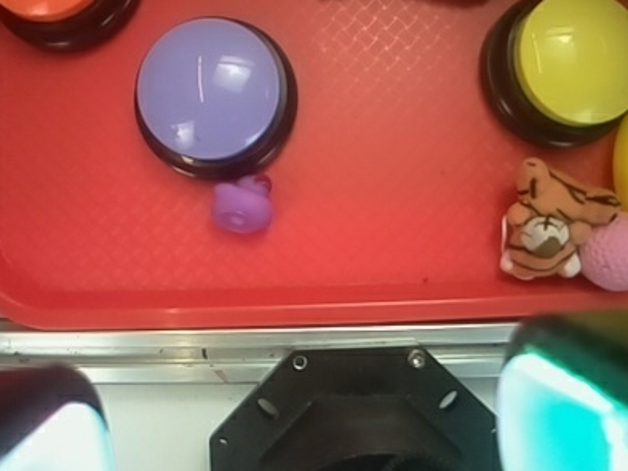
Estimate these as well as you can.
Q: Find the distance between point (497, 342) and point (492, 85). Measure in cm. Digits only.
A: 14
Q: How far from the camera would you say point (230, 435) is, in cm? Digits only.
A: 28
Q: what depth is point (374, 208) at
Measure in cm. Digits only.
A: 30
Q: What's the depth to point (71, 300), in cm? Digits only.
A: 29
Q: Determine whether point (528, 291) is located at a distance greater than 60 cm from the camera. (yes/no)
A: No.
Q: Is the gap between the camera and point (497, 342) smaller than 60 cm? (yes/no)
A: Yes.
